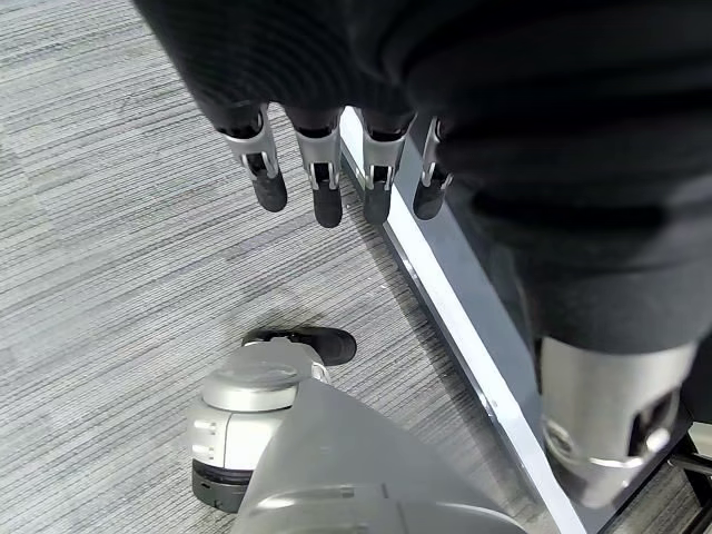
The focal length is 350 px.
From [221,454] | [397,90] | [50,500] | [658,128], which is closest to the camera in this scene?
[658,128]

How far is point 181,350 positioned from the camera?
0.539m

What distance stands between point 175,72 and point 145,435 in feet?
1.889

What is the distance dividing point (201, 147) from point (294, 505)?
1.947 feet

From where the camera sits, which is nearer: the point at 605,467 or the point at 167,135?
the point at 605,467

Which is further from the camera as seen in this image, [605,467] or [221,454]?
[221,454]

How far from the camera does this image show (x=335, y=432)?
0.170 metres

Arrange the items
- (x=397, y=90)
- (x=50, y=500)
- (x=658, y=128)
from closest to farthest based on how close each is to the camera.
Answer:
(x=658, y=128) → (x=397, y=90) → (x=50, y=500)

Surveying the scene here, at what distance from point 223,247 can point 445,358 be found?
43.0 centimetres

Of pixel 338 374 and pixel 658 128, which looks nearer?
pixel 658 128

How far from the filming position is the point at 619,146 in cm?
4.6

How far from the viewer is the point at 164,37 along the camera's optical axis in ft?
0.212

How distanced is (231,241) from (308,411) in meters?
0.437

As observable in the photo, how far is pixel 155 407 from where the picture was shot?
526 mm

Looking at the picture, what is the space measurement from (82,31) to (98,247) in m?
0.348

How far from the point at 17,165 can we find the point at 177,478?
1.708 ft

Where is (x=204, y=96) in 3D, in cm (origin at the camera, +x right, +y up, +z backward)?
(-3.6, 4.3, -7.8)

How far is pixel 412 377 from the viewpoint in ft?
2.023

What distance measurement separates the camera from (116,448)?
510 mm

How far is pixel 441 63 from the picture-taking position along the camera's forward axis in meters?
0.051

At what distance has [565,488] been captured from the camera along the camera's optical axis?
0.311 ft

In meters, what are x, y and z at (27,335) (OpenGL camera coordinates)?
(-0.479, -0.068, -0.495)

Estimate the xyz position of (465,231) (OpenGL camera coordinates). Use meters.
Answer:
(0.151, 0.082, -0.517)
